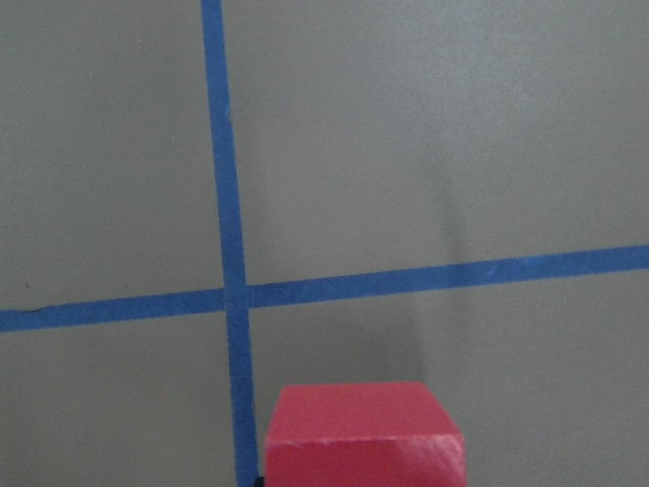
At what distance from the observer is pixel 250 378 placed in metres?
0.201

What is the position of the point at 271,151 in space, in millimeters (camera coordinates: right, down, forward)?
(-24, -42, 213)

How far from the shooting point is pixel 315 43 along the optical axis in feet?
0.715

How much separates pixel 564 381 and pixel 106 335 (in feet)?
0.639

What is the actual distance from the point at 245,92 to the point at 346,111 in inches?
1.87

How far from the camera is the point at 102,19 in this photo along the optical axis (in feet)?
0.751

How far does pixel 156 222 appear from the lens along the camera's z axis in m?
0.214

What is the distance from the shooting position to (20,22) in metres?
0.233

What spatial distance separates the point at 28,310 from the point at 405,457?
0.601 feet

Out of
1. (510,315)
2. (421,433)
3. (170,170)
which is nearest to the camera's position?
(421,433)

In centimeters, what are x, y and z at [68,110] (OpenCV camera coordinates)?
(-12.2, -6.5, 22.5)

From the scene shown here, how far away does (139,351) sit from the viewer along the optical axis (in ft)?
0.677

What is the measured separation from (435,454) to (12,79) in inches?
9.88

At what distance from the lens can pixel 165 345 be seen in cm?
20.6

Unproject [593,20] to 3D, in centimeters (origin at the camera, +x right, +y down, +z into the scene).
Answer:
(12.0, -10.0, 20.8)

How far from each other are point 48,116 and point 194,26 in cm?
8.2

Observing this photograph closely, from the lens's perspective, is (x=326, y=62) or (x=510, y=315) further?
(x=326, y=62)

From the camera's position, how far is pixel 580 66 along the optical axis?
20.6 centimetres

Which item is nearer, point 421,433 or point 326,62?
point 421,433

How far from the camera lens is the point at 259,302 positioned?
0.205m

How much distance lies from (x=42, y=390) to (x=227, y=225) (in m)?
0.110

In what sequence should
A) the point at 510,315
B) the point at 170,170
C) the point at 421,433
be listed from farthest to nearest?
1. the point at 170,170
2. the point at 510,315
3. the point at 421,433

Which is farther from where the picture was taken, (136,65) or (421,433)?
(136,65)
